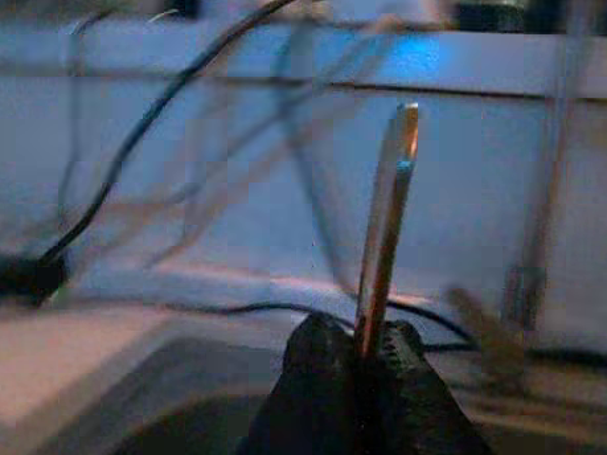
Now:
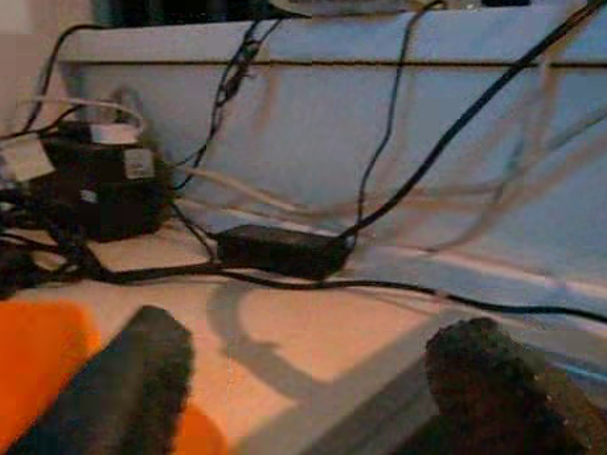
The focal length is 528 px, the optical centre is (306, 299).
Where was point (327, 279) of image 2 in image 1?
[46, 300]
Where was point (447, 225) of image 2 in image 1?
[160, 234]
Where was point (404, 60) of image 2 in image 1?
[82, 68]
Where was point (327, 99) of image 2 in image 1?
[12, 108]
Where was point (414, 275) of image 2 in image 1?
[136, 287]
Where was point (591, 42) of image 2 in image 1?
[249, 59]
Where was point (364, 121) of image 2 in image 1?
[56, 131]
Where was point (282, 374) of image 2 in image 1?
out of view
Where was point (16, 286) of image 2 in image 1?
out of view
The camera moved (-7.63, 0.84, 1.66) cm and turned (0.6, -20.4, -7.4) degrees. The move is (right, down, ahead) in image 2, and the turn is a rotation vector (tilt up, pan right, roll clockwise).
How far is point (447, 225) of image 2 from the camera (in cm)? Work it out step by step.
In image 1: (160, 234)
Lens distortion: small
With the camera's turn undone = (160, 234) rotated by (-0.6, 20.4, 7.4) degrees = (360, 236)
Shift in x = 360 − 447 = -87 px
Pixels from centre = 360 − 306 = 54 px
Depth = (focal length × move right − pixels from centre × move ahead) / shift = (528 × (-7.63) − 54 × 1.66) / (-87) = (-4028.64 − 89.64) / (-87) = -4118.28 / (-87) = 47.3 cm
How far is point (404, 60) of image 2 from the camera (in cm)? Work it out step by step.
In image 1: (82, 68)
Lens distortion: small
With the camera's turn undone = (82, 68) rotated by (-0.6, 20.4, 7.4) degrees = (310, 77)
Shift in x = 310 − 404 = -94 px
Pixels from centre = 310 − 306 = 4 px
Depth = (focal length × move right − pixels from centre × move ahead) / shift = (528 × (-7.63) − 4 × 1.66) / (-94) = (-4028.64 − 6.64) / (-94) = -4035.28 / (-94) = 42.9 cm
